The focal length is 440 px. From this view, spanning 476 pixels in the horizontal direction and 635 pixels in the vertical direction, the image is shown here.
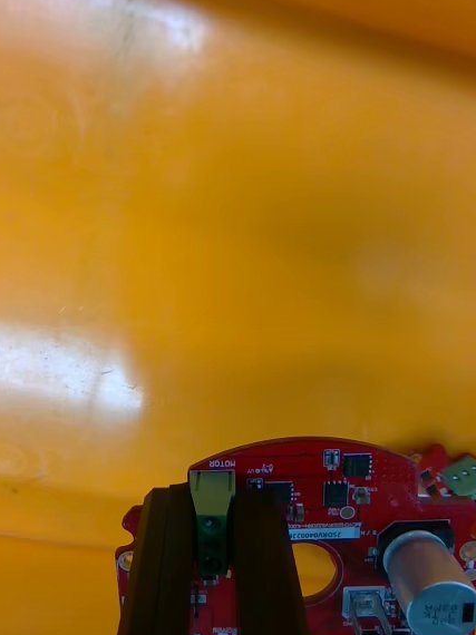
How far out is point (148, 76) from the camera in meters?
0.137

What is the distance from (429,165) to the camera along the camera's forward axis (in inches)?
6.10

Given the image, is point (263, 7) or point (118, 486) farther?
point (118, 486)

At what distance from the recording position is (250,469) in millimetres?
110

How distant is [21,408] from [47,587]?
10.0 centimetres

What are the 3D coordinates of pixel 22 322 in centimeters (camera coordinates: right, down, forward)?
(-8.8, 0.2, 17.5)

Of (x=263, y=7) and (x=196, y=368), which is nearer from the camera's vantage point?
(x=263, y=7)

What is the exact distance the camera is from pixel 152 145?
146mm

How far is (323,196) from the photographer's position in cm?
15.8

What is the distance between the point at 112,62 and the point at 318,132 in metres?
0.072

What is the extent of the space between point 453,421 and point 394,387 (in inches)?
1.45

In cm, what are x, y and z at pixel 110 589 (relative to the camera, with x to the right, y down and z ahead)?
(-6.6, 14.1, 22.9)

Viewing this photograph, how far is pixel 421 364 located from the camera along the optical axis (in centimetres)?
19.4

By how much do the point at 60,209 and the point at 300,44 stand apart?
9.9 centimetres

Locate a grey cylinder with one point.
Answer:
[433, 585]

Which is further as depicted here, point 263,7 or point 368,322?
point 368,322

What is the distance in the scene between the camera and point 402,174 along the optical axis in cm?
15.6

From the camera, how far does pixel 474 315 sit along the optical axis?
184 millimetres
